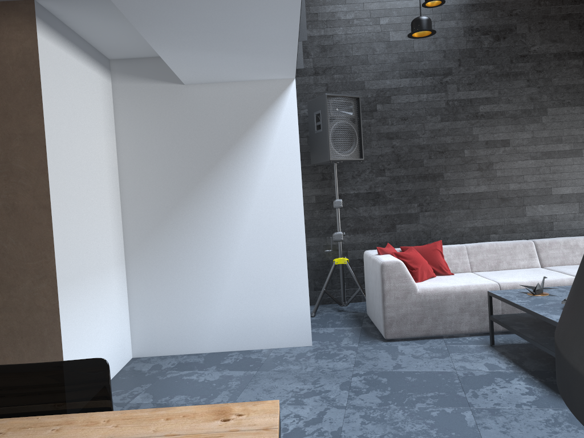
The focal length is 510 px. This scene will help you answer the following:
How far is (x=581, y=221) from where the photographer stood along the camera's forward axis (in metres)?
5.89

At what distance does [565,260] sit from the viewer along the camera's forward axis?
4.89 m

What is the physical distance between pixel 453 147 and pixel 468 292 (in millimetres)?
2210

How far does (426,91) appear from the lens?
5812mm

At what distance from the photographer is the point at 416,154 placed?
5.84m

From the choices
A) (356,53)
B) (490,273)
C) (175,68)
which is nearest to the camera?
(175,68)

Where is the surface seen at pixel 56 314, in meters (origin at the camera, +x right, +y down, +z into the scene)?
(-1.39, 0.57, 2.98)

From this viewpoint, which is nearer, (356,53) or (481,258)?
(481,258)

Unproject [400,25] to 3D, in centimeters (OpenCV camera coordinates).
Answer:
(124, -220, 578)

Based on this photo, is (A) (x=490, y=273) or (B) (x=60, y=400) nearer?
(B) (x=60, y=400)

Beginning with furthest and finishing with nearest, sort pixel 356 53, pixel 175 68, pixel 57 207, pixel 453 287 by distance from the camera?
pixel 356 53
pixel 453 287
pixel 175 68
pixel 57 207

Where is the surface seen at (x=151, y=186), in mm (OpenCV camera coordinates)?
(-1164, -264, 4205)

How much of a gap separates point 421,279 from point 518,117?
2.62 meters

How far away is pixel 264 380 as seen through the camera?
3.51 m

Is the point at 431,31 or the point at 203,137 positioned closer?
the point at 431,31

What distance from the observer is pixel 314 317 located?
17.3ft

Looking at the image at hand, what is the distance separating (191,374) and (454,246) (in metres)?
2.81

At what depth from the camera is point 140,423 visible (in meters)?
1.22

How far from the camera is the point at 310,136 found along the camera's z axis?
5.48m

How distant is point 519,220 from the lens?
231 inches

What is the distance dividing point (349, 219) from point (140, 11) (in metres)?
3.74

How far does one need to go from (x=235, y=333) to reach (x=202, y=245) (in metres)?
0.79

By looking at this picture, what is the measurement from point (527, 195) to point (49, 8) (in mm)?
5154
